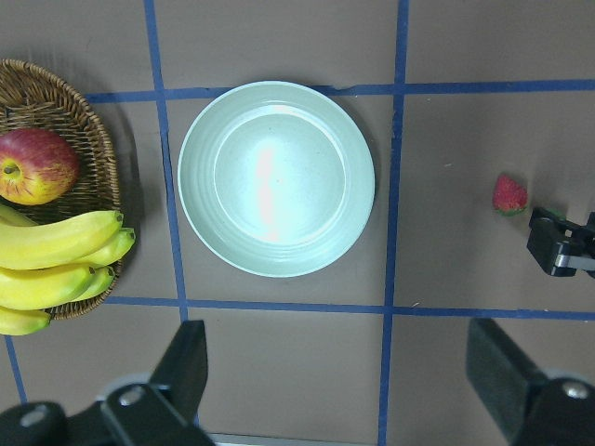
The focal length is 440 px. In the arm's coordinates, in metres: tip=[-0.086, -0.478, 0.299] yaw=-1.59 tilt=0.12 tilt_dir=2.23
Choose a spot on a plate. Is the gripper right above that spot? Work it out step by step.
Plate: at (275, 167)
Going straight down, the gripper lands at: (349, 179)
Error right in the picture: about -0.075 m
Error up in the picture: about 0.012 m
Picture right, in the arm's axes = (cos(yaw), sin(yaw)) = (cos(-1.59), sin(-1.59)) = (-0.019, -1.000)
Picture up, in the arm's axes = (-sin(yaw), cos(yaw)) = (1.000, -0.019)
Move = error right * picture right + error up * picture up = -0.075 * (-0.019, -1.000) + 0.012 * (1.000, -0.019) = (0.013, 0.075) m
New position = tip + move = (-0.086, -0.478) + (0.013, 0.075) = (-0.073, -0.403) m
Distance to move = sqrt(0.013^2 + 0.075^2) = 0.076 m
Lined up (within 0.02 m)? 0.076 >= 0.02, so no
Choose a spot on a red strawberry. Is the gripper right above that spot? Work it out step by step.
Red strawberry: at (509, 200)
Going straight down, the gripper lands at: (349, 179)
Error right in the picture: about 0.149 m
Error up in the picture: about -0.017 m
Picture right, in the arm's axes = (cos(yaw), sin(yaw)) = (cos(-1.59), sin(-1.59)) = (-0.019, -1.000)
Picture up, in the arm's axes = (-sin(yaw), cos(yaw)) = (1.000, -0.019)
Move = error right * picture right + error up * picture up = 0.149 * (-0.019, -1.000) + (-0.017) * (1.000, -0.019) = (-0.020, -0.149) m
New position = tip + move = (-0.086, -0.478) + (-0.020, -0.149) = (-0.106, -0.627) m
Distance to move = sqrt((-0.020)^2 + (-0.149)^2) = 0.150 m
Lined up (within 0.02 m)? 0.150 >= 0.02, so no
